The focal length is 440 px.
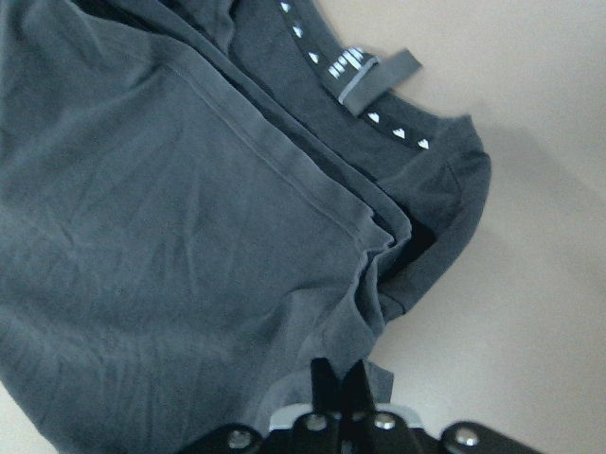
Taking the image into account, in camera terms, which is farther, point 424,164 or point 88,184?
point 88,184

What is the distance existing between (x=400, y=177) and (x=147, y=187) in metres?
0.179

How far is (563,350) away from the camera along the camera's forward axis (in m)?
0.271

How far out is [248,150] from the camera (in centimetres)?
30.0

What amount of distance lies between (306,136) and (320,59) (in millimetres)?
54

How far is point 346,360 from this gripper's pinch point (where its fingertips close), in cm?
1.5

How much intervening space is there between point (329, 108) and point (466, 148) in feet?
0.325

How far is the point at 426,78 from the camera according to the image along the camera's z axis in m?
0.283

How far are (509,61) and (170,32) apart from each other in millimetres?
231

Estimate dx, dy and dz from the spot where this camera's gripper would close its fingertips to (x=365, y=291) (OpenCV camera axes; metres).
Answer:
(0.012, -0.032, 0.021)

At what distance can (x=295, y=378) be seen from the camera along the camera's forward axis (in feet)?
0.555

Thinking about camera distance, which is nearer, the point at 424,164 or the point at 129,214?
the point at 424,164

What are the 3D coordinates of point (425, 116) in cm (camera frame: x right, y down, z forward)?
(7.3, -6.7, 27.3)

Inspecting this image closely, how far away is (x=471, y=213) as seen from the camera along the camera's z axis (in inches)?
9.15

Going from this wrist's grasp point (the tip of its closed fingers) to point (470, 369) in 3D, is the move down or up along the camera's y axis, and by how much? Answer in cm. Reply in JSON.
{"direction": "down", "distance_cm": 3.3}

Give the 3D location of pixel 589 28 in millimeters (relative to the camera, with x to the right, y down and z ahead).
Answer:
(170, -118, 263)

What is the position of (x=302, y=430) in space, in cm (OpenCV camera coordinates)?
(-0.2, 5.2, 11.0)

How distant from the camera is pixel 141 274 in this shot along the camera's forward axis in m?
0.312

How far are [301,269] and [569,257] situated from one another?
16.6cm

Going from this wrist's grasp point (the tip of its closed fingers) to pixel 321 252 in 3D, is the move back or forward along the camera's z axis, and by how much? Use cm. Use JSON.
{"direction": "forward", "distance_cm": 12.3}

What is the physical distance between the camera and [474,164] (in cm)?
23.7

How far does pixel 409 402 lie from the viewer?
285 mm

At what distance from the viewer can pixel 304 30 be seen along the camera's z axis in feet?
0.982

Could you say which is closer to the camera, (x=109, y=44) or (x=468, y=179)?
(x=468, y=179)

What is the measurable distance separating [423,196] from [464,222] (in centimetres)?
3.2
